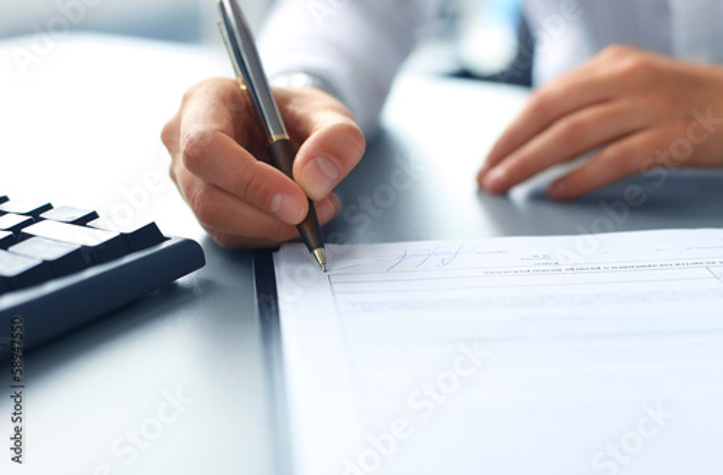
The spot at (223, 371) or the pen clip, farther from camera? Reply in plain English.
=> It would be the pen clip.
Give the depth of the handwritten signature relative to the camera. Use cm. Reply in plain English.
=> Its depth is about 42 cm.
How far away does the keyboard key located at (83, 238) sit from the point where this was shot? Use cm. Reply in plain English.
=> It's about 39 cm away.
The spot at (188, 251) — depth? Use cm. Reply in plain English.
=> The camera is 41 cm from the spot at (188, 251).
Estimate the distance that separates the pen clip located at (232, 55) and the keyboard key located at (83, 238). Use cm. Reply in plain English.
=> It comes to 12 cm.
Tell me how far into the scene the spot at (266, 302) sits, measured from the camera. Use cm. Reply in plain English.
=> 40 cm, roughly.
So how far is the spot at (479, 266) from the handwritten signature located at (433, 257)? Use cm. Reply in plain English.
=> It's about 2 cm.
